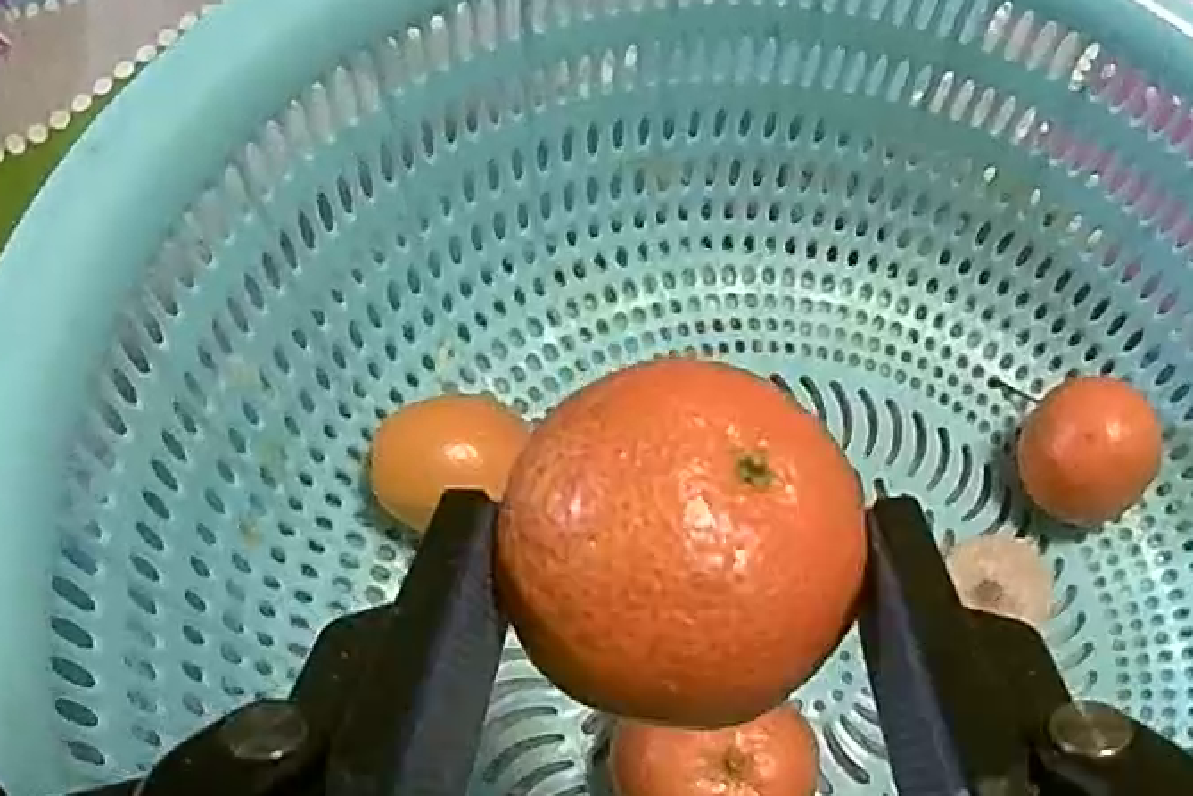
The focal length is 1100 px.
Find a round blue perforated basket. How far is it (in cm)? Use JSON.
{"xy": [860, 141], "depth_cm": 30.8}
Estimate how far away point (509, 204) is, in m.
0.280
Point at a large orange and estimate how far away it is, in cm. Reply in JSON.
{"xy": [682, 527], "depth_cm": 10.1}
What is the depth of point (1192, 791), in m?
0.068
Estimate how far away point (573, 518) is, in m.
0.103
